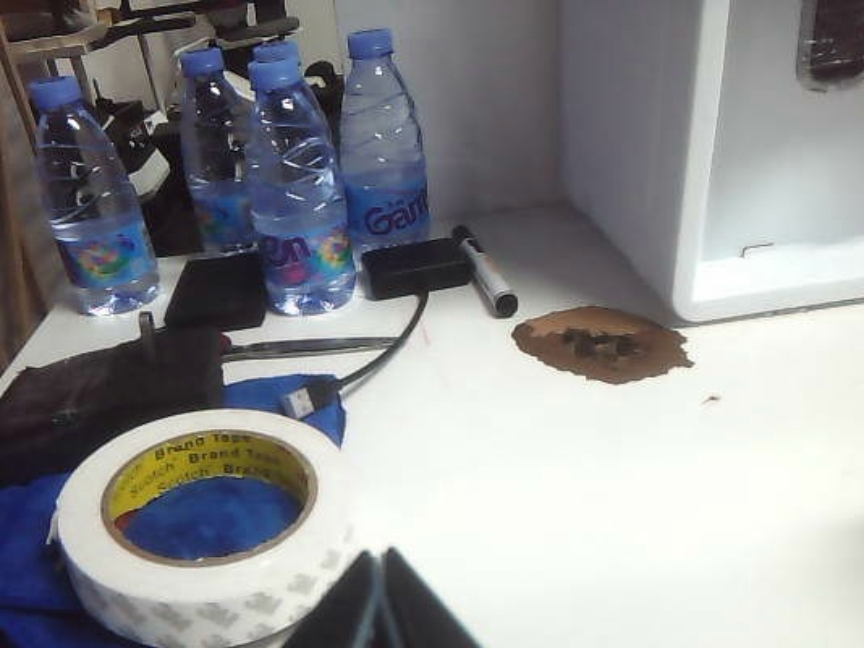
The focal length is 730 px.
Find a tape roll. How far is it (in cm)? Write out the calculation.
Location: (227, 600)
Endpoints: (66, 553), (347, 506)
Apparent size = √((347 − 66)² + (553 − 506)²) = 285 px
Physical size ≈ 10.9 cm
Depth = focal length × physical size / apparent size = 730 × 10.9 / 285 = 27.9 cm
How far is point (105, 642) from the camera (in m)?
0.278
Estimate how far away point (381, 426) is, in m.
0.401
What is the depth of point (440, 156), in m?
0.636
